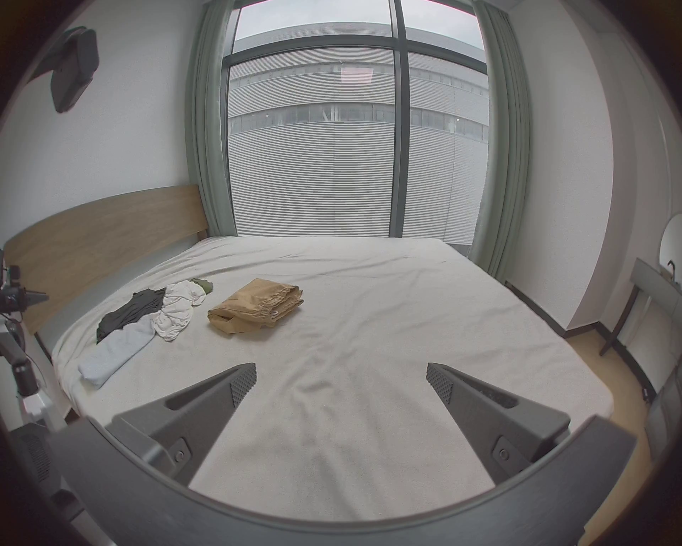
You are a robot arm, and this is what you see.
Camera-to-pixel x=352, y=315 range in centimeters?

54 cm

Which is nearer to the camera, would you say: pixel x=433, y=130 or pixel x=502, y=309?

pixel x=502, y=309

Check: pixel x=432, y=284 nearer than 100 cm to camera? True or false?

true

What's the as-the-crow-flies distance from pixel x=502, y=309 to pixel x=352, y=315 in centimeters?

55 cm

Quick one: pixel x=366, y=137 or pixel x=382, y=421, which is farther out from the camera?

pixel x=366, y=137

